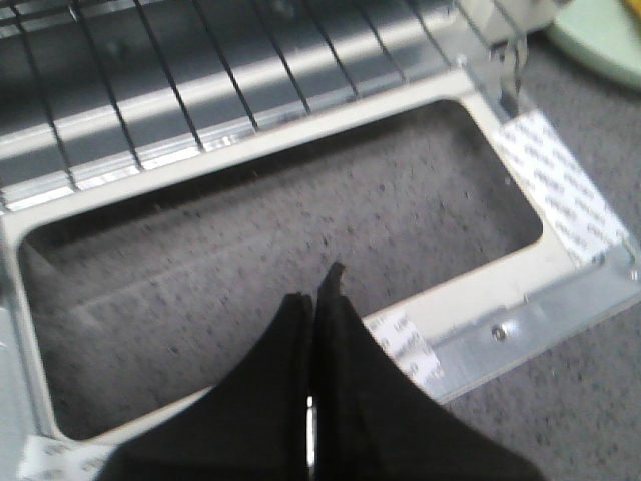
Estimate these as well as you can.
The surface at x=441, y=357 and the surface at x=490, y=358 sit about 2.0 cm from each other.
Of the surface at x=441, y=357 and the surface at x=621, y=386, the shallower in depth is the surface at x=441, y=357.
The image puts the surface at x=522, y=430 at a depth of 22.1 cm.
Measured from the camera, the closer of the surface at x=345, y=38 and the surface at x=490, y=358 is the surface at x=490, y=358.
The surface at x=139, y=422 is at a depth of 18.9 cm.
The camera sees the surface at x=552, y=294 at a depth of 21.7 cm.
